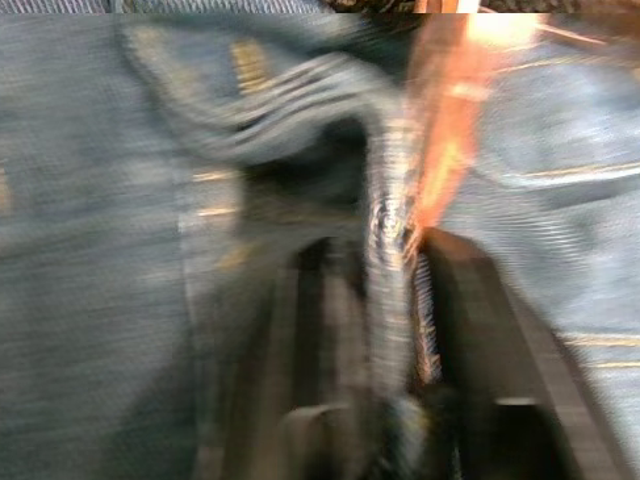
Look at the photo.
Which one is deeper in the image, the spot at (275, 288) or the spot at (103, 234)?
The spot at (103, 234)
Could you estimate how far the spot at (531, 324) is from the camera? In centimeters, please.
6.8 cm
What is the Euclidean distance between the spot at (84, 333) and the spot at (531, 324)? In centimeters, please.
7.2 cm
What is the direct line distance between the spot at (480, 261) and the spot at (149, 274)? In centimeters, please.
5.9 cm
